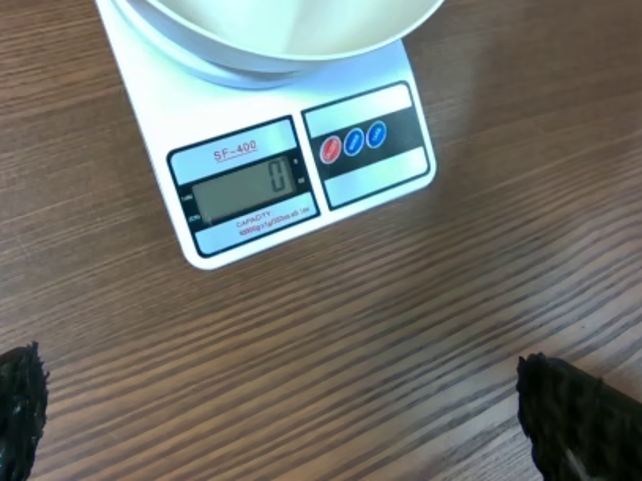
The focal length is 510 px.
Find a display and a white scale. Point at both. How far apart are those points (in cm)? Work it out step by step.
Display: at (246, 188), depth ≈ 25.8 cm
White scale: at (278, 158), depth ≈ 26.3 cm
Offset across the image ≈ 2.2 cm
Depth offset = 26.3 − 25.8 = 0.5 cm
Total distance = √(offset across the image² + depth offset²) = √(2.2² + 0.5²) = 2.3 cm
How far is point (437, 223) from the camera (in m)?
0.311
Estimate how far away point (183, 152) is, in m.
0.246
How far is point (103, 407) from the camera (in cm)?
24.7
